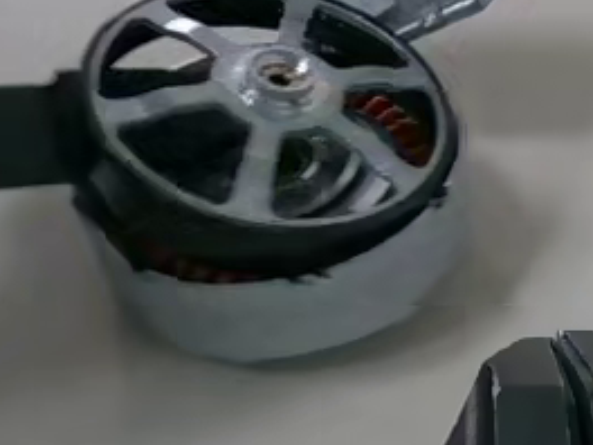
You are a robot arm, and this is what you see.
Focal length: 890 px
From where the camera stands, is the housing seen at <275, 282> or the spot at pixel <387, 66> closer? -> housing seen at <275, 282>
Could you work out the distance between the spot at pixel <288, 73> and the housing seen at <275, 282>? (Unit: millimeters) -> 49
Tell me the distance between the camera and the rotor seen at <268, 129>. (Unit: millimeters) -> 193
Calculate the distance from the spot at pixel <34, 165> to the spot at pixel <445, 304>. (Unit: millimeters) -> 94
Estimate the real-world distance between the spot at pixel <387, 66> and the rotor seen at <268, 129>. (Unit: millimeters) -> 41
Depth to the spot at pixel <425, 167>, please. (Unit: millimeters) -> 192
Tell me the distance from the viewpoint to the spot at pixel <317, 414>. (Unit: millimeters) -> 189
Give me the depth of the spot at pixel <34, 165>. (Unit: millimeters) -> 195
